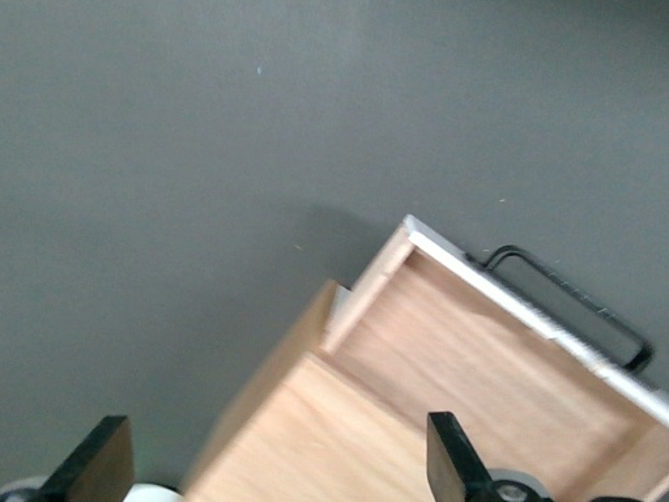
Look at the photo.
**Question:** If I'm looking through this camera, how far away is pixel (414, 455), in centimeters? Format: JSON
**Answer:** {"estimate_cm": 41.7}

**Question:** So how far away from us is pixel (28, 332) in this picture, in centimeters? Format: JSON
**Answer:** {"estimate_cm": 67.1}

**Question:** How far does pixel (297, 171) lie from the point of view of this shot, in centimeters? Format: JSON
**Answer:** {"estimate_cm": 58.1}

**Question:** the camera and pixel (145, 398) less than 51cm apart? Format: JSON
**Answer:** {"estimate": false}

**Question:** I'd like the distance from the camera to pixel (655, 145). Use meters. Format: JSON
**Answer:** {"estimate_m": 0.539}

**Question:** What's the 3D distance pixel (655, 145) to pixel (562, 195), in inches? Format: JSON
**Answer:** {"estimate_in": 4.0}

